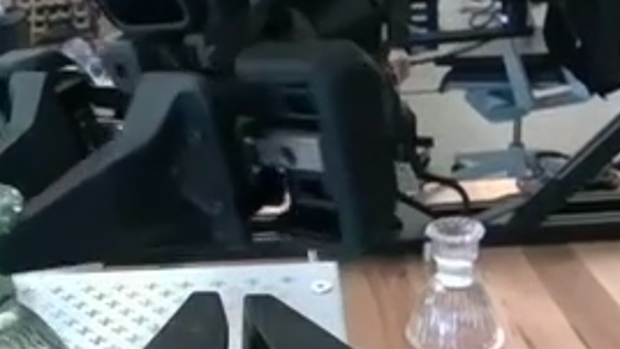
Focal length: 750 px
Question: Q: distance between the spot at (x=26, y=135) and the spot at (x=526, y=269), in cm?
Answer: Looks like 53.3 cm.

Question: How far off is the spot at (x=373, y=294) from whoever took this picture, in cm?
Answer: Its depth is about 66.8 cm.

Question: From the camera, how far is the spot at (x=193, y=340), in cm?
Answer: About 8.6 cm.

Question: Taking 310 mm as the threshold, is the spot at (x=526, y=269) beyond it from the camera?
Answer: yep

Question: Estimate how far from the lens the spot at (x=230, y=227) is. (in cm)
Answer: It's about 23.6 cm away.

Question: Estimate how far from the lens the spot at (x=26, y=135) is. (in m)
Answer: Approximately 0.264 m.

